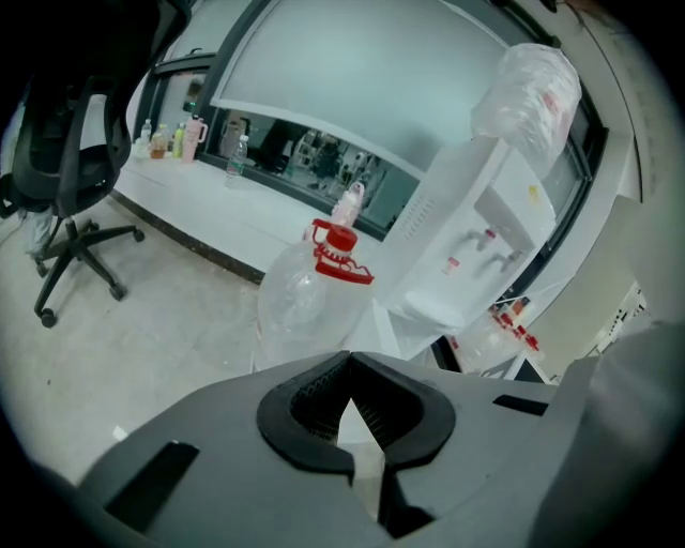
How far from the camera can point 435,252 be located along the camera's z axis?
0.296 metres

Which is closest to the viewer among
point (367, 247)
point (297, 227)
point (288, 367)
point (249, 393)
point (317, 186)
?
point (249, 393)

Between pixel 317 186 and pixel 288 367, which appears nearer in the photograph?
pixel 288 367

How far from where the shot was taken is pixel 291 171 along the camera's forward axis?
33.54 inches

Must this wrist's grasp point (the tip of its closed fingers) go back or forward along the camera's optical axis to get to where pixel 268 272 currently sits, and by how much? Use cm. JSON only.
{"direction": "forward", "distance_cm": 21.5}

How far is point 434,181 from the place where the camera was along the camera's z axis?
373 mm

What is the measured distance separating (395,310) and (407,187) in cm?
75.4

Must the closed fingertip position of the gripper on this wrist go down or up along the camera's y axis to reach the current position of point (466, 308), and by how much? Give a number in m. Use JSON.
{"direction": "down", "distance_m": 0.052}

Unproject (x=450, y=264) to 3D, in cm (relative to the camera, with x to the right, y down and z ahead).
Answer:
(24.4, -1.7, 33.9)

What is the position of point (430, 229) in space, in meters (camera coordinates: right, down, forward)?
(0.179, -0.090, 0.311)

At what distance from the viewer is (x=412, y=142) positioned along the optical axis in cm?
65.2

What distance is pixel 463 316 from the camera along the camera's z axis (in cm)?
40.6

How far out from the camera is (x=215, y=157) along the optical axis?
692mm

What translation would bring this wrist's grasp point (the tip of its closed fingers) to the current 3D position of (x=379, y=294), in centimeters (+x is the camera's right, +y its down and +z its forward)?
(8.2, 0.7, 31.0)

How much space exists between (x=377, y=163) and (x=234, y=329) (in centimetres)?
102.9

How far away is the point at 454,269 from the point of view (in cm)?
34.3

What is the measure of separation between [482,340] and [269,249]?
1059 millimetres

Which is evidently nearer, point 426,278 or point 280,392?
point 280,392

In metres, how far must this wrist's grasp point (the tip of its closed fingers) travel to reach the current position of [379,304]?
0.297

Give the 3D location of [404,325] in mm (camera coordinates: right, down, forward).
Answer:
(220, 203, 572)

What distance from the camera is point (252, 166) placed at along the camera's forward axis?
0.803 m

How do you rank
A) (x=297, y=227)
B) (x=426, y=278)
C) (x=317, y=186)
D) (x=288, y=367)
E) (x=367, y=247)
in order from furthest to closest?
(x=317, y=186), (x=367, y=247), (x=297, y=227), (x=426, y=278), (x=288, y=367)

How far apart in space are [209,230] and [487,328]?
4.570ft

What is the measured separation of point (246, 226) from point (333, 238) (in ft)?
1.637

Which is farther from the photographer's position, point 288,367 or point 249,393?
point 288,367

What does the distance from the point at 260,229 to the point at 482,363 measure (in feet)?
3.725

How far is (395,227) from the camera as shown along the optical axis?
1.716ft
